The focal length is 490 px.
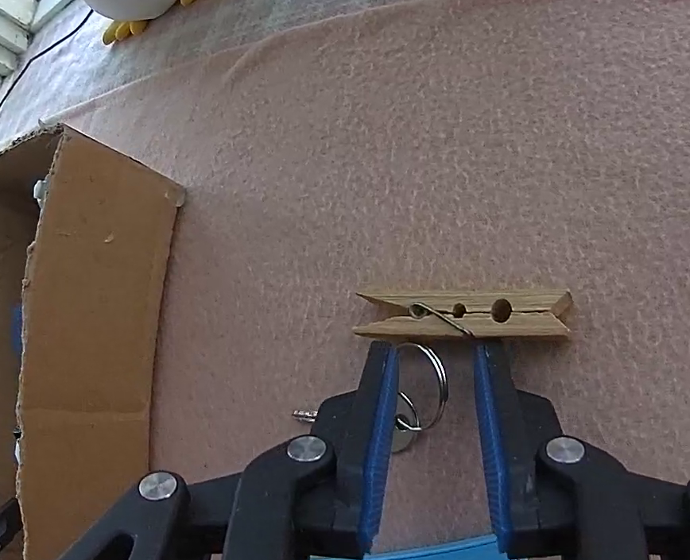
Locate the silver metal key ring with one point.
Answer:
(424,384)

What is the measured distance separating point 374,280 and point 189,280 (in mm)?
86

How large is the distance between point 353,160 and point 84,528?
0.564 ft

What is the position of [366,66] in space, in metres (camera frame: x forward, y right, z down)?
(0.169, 0.006, -0.078)

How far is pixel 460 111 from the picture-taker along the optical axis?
14.4cm

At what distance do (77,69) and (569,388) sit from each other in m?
0.43

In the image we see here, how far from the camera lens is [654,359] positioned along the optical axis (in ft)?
0.34

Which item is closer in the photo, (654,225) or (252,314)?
(654,225)

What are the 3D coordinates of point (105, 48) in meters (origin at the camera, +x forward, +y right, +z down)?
(0.325, -0.198, -0.173)

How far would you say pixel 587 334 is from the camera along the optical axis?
11.3 centimetres

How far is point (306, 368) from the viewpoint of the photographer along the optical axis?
15.6 centimetres

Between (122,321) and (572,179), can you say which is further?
(122,321)

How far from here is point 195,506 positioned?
77 millimetres

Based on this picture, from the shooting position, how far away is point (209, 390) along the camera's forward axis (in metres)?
0.18

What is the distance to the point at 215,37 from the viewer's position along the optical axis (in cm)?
23.4

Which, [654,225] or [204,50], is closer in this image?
[654,225]

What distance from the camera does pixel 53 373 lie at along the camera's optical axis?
150 mm

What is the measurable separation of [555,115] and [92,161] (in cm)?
16.2
